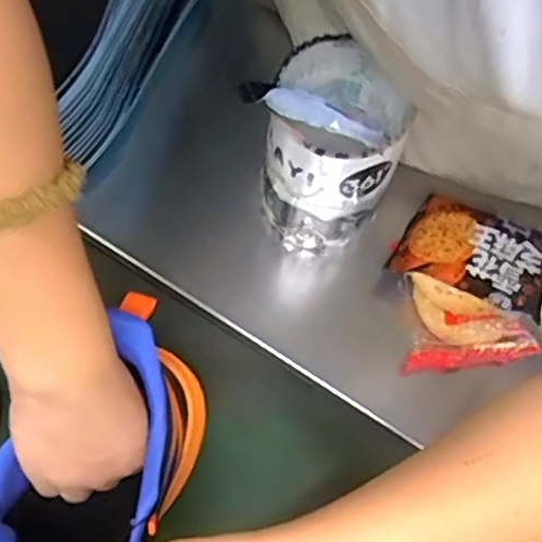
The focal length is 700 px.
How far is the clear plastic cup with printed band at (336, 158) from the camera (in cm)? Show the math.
Opposite edges: (318, 37), (316, 254)
Real span ≈ 13.8 cm
Span in pixels = √((318 − 316)² + (254 − 37)²) = 217 px
Depth = focal length × real span ÷ span in pixels = 700 × 13.8 ÷ 217 = 44.5 cm
